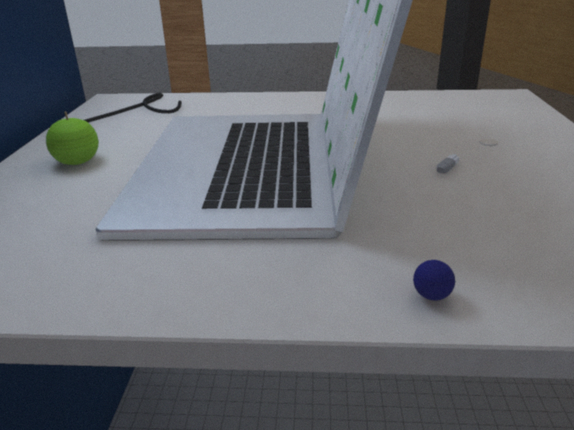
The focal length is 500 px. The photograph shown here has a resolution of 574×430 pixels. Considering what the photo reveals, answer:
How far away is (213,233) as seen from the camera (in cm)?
47.1

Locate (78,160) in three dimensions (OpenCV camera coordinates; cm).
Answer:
(-26.1, -6.8, 62.6)

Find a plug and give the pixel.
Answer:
[447, 164]

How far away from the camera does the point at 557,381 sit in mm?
1174

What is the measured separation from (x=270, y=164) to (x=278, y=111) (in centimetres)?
24.6

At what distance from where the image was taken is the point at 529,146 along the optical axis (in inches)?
26.06

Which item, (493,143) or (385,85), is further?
(493,143)

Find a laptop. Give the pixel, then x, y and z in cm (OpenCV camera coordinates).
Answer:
(273, 152), at (-1.8, -7.9, 63.1)

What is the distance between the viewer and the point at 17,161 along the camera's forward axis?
66.1 centimetres

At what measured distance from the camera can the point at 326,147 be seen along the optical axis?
2.072 feet

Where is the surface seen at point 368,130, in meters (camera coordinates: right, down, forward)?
(0.068, -0.071, 0.419)

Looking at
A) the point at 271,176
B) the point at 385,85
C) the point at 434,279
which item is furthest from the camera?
the point at 271,176

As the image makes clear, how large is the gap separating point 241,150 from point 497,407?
0.867 meters

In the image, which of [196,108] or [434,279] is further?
[196,108]

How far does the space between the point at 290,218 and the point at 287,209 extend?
18 millimetres

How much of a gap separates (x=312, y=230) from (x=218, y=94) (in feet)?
1.748

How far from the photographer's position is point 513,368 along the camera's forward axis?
35.4 centimetres

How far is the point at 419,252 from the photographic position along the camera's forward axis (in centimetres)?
44.9

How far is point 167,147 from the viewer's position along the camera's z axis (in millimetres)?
657

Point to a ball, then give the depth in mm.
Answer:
(434,279), 373 mm
